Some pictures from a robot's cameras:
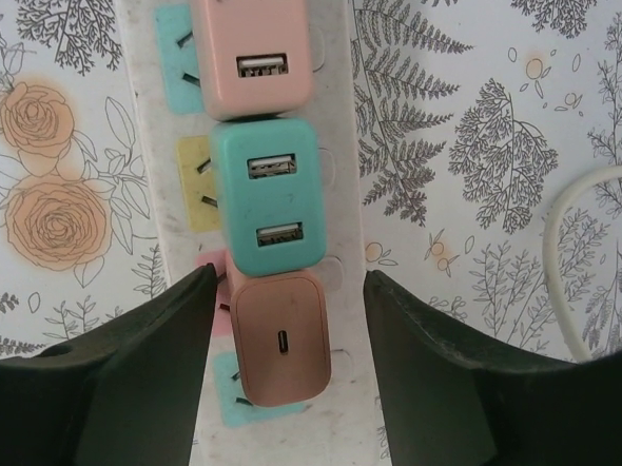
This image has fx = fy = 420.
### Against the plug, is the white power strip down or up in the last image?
down

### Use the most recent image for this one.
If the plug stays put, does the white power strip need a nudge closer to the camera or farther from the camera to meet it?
closer

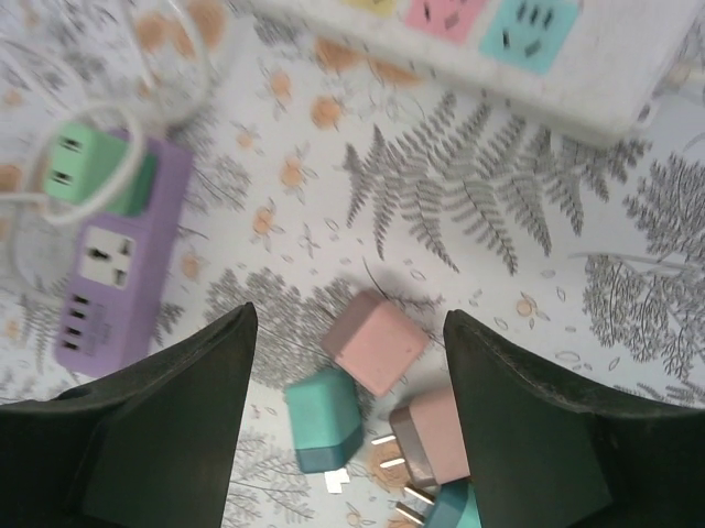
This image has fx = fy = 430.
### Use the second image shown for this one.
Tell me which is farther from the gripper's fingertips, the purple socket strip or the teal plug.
the purple socket strip

